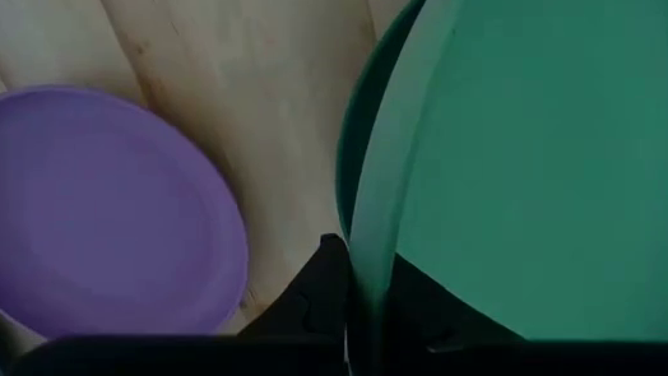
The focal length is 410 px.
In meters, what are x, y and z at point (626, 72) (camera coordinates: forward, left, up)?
(0.142, -0.099, 0.039)

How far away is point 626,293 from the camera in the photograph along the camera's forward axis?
17.5 cm

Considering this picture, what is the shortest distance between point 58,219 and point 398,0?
24.7 centimetres

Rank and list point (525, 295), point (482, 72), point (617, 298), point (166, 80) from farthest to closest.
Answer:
point (166, 80) → point (617, 298) → point (525, 295) → point (482, 72)

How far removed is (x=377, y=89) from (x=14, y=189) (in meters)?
0.231

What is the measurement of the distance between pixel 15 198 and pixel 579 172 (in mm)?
306

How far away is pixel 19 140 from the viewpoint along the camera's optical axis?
9.32 inches

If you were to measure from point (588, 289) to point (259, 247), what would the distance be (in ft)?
0.619

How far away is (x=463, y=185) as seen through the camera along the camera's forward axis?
4.78 inches

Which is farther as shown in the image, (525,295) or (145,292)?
(145,292)

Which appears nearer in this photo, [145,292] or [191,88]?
[191,88]

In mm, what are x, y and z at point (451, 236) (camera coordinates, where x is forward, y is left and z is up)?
(123, -35, -14)

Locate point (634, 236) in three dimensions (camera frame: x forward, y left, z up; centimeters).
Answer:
(16.9, -12.1, -2.0)

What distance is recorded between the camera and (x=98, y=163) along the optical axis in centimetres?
24.4

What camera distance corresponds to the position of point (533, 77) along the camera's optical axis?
4.80 inches

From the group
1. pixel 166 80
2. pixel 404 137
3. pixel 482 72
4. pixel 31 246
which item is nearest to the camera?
pixel 404 137

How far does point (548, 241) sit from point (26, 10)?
273mm

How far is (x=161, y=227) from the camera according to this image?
26.5 centimetres

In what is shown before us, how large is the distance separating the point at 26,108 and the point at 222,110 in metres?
0.110

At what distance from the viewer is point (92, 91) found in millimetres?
220

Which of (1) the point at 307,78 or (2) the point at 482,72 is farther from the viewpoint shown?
(1) the point at 307,78

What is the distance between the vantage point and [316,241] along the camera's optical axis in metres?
0.276

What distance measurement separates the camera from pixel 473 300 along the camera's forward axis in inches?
5.26
